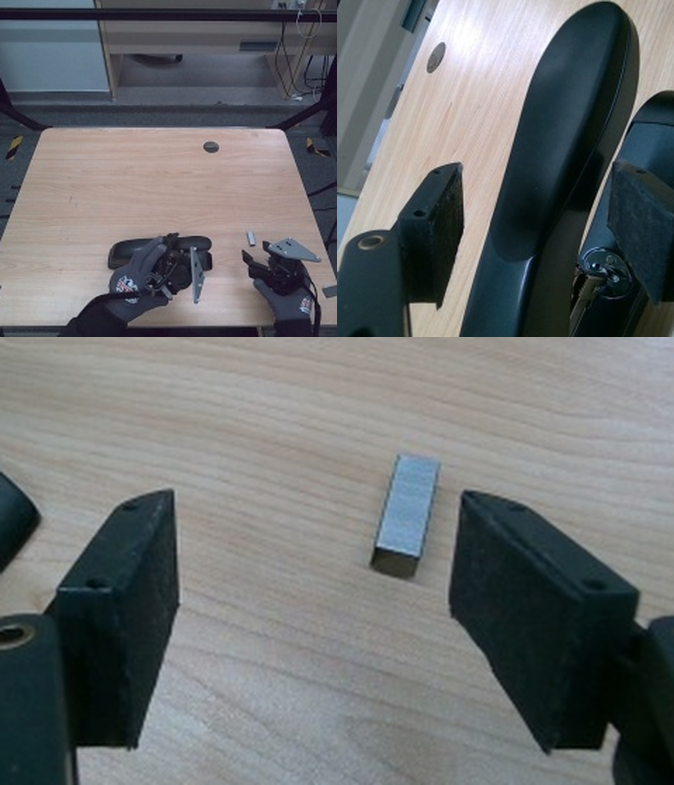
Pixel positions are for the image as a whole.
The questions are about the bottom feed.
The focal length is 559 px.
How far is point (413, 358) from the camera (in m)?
0.214
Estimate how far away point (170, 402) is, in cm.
20.3
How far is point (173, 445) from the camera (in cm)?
19.0
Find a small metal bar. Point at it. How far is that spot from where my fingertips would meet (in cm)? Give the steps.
Where the fingertips would meet: at (312, 527), depth ≈ 11.2 cm
Small metal bar: at (406, 512), depth ≈ 15.8 cm
Ahead = object depth - fingertip depth = 15.8 - 11.2 = 4.6 cm
Right of the fingertips ≈ 3.0 cm
Down from the fingertips ≈ -0.2 cm
Total distance = sqrt(ahead^2 + right^2 + down^2) = sqrt(4.6^2 + 3.0^2 + (-0.2)^2) = 5.5 cm
